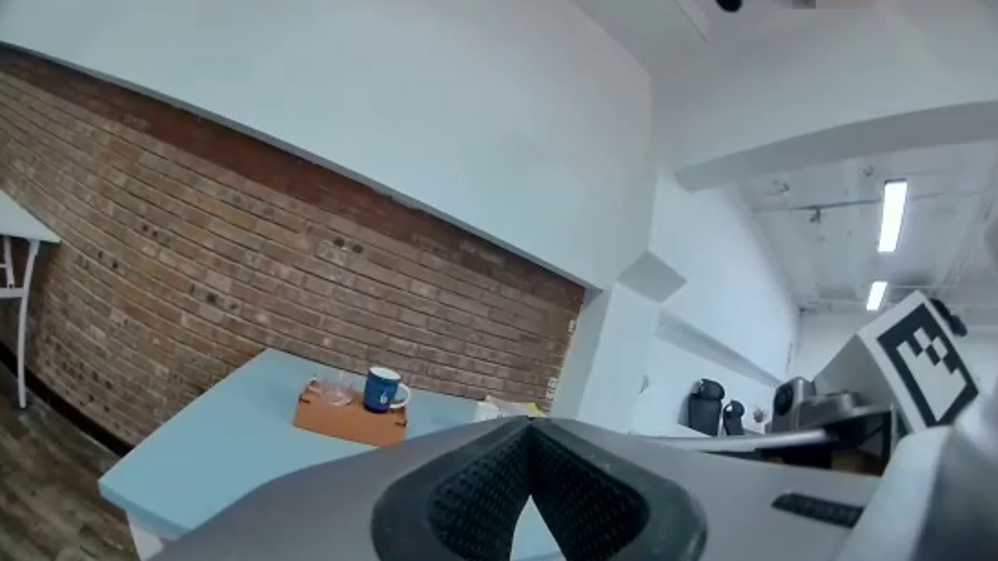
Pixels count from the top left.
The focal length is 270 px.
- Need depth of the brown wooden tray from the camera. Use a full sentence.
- From where the picture was taken, the brown wooden tray is about 0.506 m away.
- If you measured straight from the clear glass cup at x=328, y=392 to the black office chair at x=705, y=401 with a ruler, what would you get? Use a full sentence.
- Between the clear glass cup at x=328, y=392 and the black office chair at x=705, y=401, the distance is 2.599 m.
